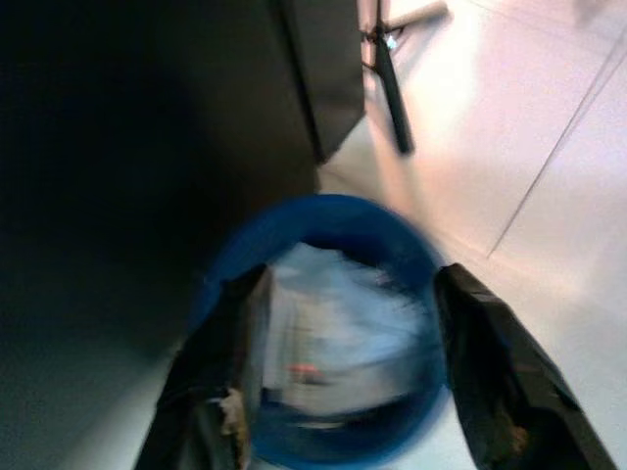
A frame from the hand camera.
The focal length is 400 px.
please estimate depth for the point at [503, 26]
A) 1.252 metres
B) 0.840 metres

B) 0.840 metres

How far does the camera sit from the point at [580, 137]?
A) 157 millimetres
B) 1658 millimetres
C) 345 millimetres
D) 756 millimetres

D) 756 millimetres

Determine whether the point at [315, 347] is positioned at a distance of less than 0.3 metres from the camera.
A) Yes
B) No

B) No

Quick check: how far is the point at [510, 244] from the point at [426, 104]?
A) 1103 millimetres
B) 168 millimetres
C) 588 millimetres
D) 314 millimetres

D) 314 millimetres

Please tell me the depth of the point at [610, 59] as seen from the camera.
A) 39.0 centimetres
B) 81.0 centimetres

B) 81.0 centimetres

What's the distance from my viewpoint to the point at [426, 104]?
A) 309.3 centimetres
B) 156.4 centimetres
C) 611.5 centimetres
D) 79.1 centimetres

D) 79.1 centimetres

